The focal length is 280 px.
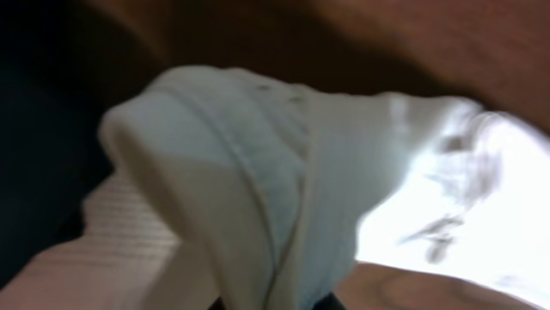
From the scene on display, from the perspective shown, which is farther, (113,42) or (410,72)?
(410,72)

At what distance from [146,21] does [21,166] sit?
116 millimetres

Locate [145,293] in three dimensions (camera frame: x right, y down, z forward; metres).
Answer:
(-0.097, 0.102, 0.205)

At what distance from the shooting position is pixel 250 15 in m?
0.191

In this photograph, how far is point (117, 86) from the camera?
17.8 centimetres

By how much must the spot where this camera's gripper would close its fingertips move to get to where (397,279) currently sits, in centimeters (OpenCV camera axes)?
(11.7, 8.5, 17.1)

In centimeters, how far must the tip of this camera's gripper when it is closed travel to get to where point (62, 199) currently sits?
9.8

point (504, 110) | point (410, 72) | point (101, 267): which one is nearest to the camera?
point (101, 267)

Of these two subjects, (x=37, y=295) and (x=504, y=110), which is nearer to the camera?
(x=37, y=295)

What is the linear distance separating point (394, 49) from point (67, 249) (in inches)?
11.07

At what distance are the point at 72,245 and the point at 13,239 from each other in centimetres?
8.5

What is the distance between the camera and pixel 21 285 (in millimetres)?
183

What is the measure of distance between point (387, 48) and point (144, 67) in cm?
18.1

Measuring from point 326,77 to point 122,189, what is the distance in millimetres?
167

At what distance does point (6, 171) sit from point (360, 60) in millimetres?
217

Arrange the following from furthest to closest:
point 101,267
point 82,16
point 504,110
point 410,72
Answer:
1. point 504,110
2. point 410,72
3. point 101,267
4. point 82,16

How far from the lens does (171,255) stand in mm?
205

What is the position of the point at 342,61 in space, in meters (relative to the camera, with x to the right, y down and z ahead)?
(0.051, -0.072, 0.214)

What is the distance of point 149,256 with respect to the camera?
20.1 centimetres

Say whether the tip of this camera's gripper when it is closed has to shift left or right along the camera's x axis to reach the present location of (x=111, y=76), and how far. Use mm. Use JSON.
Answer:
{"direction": "left", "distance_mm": 104}

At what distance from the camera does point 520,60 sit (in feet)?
0.849

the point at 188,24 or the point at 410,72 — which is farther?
the point at 410,72

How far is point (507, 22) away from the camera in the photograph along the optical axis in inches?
9.75

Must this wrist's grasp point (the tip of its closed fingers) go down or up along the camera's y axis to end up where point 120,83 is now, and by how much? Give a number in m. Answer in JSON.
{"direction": "up", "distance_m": 0.080}

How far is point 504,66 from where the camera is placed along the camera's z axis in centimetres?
25.5

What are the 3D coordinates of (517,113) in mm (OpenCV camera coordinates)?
(235, -41, 269)

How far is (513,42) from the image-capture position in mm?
253
